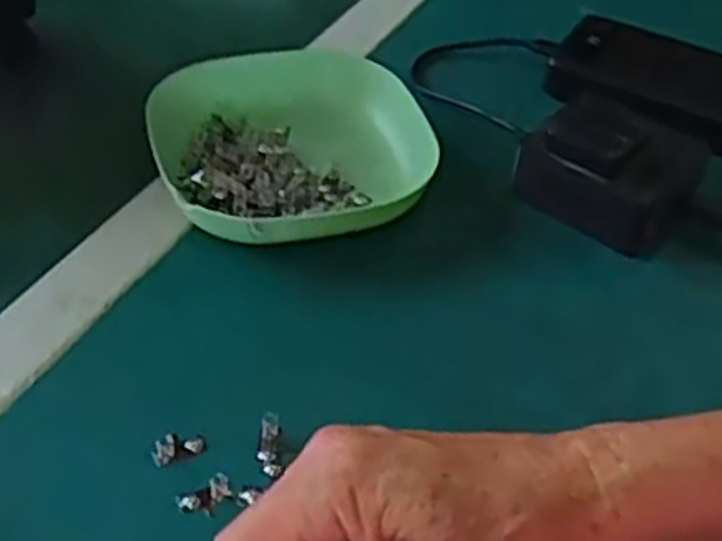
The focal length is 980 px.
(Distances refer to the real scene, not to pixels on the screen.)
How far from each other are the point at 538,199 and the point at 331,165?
110 mm

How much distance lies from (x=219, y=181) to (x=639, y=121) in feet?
0.722

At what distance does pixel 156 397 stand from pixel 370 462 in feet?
0.539

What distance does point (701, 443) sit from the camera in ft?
0.918

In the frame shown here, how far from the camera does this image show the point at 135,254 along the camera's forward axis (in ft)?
1.543

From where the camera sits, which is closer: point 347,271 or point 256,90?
point 347,271

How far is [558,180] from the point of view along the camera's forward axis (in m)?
0.494

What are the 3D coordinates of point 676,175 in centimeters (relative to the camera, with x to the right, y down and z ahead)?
(15.2, -4.6, 47.7)

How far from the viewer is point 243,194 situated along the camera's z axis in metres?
0.482

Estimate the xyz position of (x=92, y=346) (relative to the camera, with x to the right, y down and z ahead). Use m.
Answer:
(-0.118, 0.033, 0.425)

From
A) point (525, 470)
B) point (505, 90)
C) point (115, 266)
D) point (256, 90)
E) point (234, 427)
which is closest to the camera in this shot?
point (525, 470)

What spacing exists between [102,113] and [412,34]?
21.6 cm

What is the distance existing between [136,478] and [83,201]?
221 mm

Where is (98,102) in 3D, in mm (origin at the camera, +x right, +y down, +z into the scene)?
(-151, -97, 558)

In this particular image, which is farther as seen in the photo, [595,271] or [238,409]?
[595,271]

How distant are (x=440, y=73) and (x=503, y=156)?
11.7 centimetres

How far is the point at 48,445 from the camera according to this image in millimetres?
383

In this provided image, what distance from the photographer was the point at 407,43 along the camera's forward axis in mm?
647

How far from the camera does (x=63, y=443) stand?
1.260 feet

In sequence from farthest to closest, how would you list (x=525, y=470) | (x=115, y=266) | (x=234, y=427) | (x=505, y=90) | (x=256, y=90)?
(x=505, y=90) > (x=256, y=90) > (x=115, y=266) > (x=234, y=427) > (x=525, y=470)

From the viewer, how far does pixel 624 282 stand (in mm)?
481

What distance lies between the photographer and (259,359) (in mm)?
423

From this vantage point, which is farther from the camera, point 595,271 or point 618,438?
point 595,271
